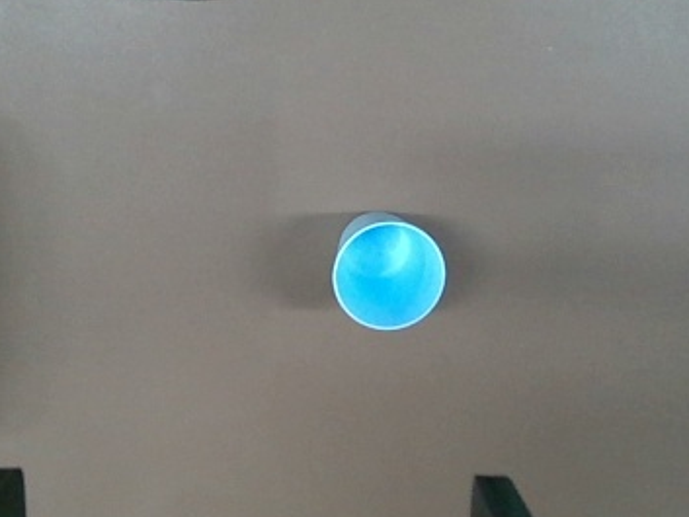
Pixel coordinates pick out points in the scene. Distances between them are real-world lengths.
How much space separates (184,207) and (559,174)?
0.293 m

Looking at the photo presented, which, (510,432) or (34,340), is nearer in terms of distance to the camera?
(34,340)

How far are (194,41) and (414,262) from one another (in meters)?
0.233

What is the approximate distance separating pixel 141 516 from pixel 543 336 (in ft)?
1.227

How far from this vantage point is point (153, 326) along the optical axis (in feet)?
1.992

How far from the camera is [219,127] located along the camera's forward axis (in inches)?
22.41

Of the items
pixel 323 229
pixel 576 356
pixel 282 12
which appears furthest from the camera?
pixel 576 356

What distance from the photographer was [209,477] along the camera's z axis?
2.117ft

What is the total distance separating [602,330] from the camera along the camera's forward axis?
0.634m

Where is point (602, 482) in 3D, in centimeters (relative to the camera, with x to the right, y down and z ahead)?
(22.0, 19.3, 67.0)

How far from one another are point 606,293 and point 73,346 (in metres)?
0.434

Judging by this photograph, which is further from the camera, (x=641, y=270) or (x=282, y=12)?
(x=641, y=270)

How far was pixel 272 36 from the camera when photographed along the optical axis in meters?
0.554

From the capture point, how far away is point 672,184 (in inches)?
23.81

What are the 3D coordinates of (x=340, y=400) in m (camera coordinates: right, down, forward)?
(-0.004, 0.118, 0.635)

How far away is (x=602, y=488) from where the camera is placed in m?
0.672

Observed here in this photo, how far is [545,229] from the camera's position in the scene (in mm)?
608

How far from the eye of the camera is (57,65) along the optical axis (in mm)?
548

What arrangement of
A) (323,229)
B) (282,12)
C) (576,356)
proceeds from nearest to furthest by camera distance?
(282,12) → (323,229) → (576,356)

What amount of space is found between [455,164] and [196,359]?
260mm

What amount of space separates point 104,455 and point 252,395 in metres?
0.138

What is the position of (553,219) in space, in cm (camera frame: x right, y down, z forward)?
(16.3, -3.1, 60.6)

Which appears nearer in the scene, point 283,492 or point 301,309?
point 301,309
